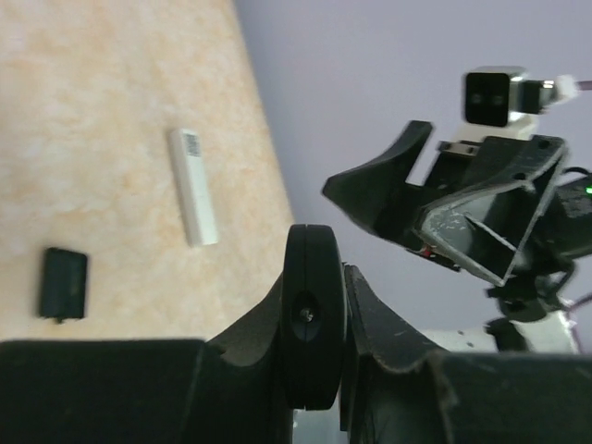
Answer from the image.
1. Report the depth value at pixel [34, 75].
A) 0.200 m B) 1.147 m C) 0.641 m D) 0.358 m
D
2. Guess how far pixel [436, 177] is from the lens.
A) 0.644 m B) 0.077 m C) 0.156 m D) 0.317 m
D
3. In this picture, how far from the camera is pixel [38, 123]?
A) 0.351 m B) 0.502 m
A
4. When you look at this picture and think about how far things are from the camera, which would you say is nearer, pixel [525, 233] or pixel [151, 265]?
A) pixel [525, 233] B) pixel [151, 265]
A
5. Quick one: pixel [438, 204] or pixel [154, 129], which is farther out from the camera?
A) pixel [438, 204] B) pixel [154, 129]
B
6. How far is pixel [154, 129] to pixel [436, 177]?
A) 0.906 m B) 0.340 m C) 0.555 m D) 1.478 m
B
